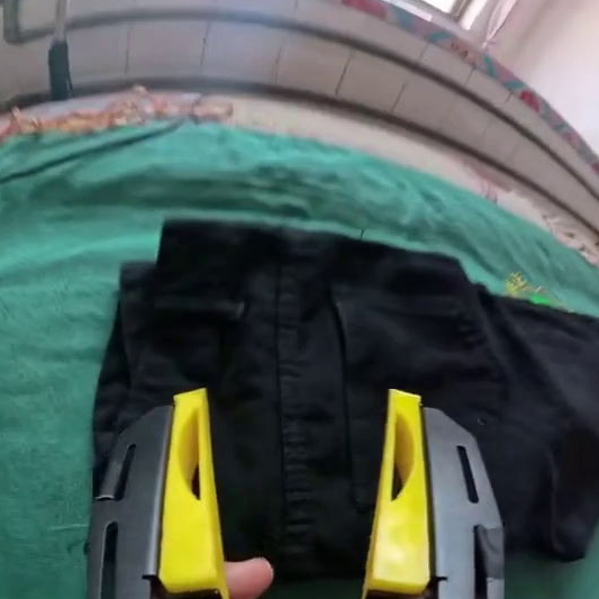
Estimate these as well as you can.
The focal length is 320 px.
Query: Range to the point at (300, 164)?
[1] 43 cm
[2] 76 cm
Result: 1
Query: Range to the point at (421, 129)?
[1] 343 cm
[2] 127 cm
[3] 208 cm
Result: 2
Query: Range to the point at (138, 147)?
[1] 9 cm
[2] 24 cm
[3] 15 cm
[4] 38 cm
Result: 4
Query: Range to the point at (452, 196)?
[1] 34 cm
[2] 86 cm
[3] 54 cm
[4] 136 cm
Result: 3
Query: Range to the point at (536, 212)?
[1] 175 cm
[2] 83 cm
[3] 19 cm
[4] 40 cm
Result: 2
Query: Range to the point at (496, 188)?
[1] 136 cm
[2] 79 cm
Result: 2
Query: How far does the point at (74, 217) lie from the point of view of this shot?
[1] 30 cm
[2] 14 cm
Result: 1
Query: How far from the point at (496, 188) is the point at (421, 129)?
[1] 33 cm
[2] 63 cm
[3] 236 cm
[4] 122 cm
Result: 2
